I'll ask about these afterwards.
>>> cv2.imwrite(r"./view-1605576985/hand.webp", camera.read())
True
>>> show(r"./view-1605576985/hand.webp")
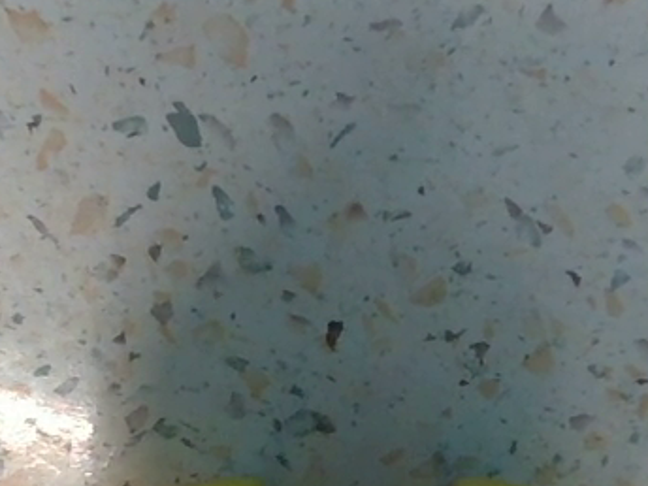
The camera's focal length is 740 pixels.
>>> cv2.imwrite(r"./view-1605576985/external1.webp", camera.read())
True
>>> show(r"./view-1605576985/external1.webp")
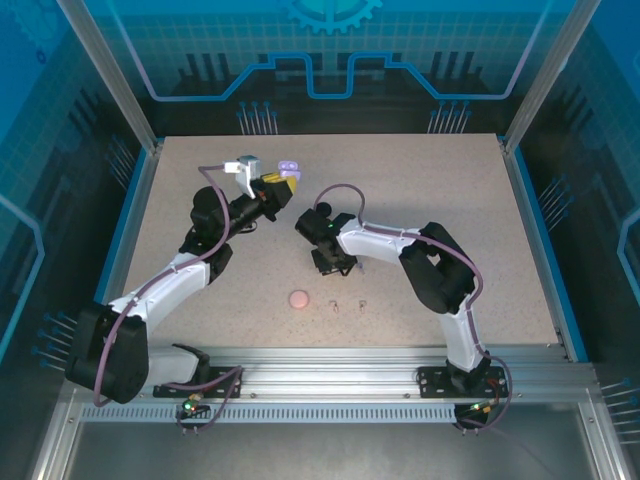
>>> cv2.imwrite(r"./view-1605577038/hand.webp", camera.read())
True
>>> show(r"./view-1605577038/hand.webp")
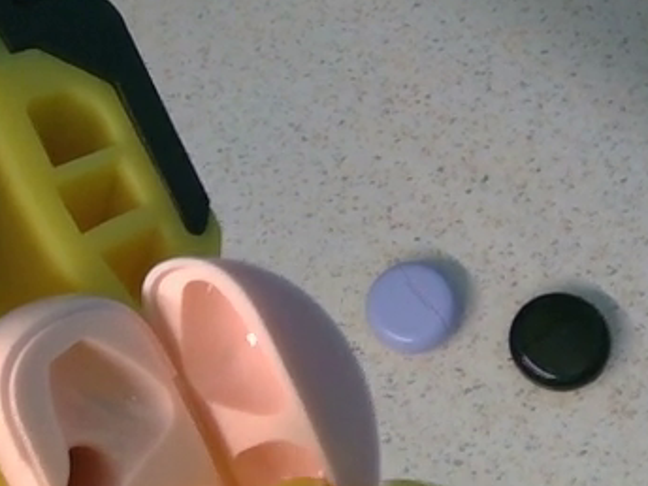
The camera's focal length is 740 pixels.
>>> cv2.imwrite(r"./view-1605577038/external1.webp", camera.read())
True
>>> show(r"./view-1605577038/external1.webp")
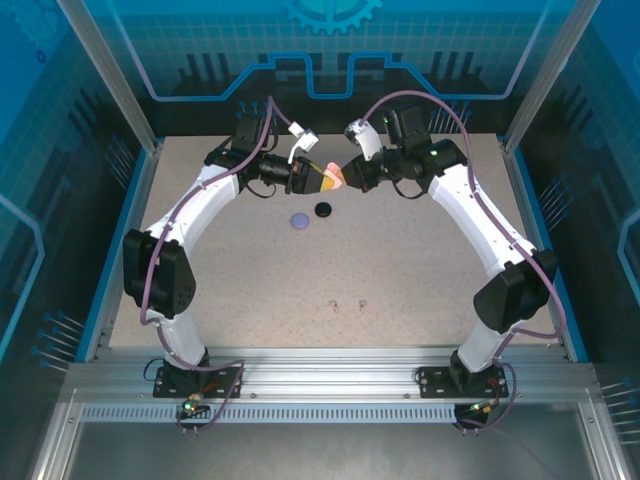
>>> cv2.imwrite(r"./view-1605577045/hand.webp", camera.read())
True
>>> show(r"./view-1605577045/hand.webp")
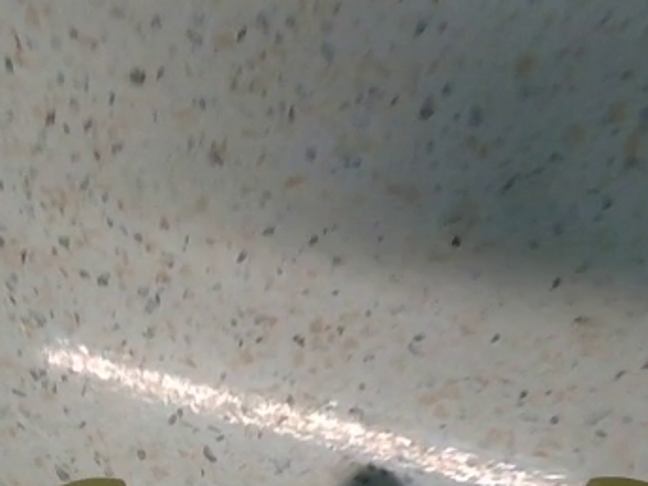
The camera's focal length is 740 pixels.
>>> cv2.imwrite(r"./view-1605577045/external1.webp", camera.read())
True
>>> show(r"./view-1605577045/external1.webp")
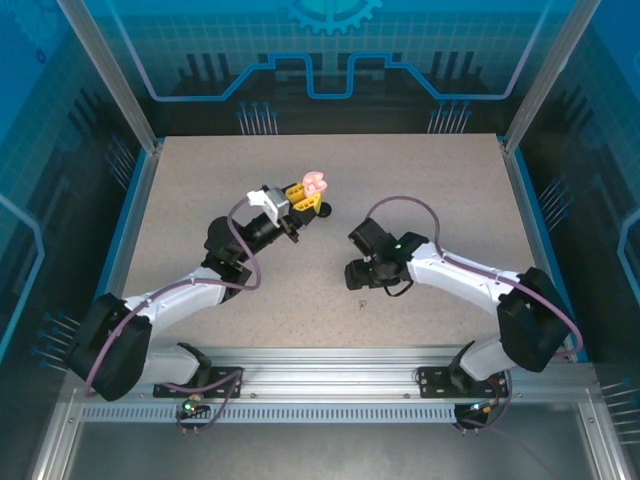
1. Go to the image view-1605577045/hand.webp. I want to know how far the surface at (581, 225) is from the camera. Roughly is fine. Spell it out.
fifteen centimetres
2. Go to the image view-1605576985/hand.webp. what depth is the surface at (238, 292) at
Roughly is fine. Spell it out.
nine centimetres
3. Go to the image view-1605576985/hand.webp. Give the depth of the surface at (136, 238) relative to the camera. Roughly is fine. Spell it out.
eight centimetres
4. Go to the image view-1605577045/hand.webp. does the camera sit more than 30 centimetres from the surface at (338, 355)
nope
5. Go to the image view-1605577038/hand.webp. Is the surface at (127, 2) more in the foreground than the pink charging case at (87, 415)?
nope
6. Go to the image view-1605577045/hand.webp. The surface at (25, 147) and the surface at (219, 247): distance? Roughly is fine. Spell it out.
five centimetres
